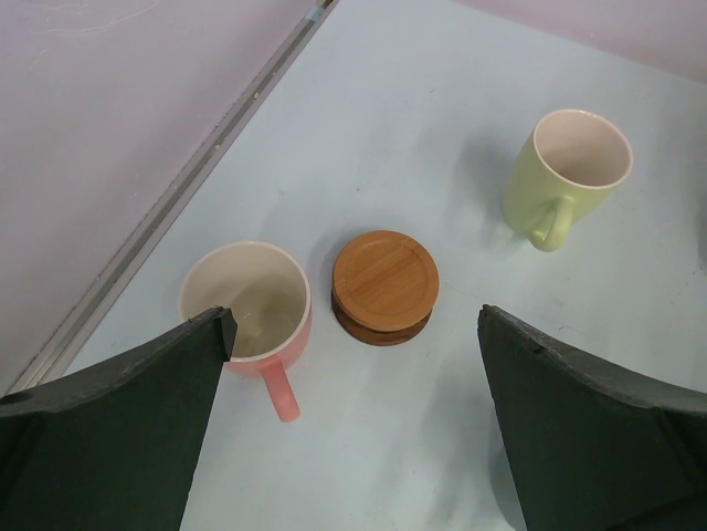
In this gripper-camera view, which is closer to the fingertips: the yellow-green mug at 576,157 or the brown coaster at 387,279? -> The brown coaster
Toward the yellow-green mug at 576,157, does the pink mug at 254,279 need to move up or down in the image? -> Up
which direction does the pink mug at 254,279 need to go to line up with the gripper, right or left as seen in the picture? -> Right
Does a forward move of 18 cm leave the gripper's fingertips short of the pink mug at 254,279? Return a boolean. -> False
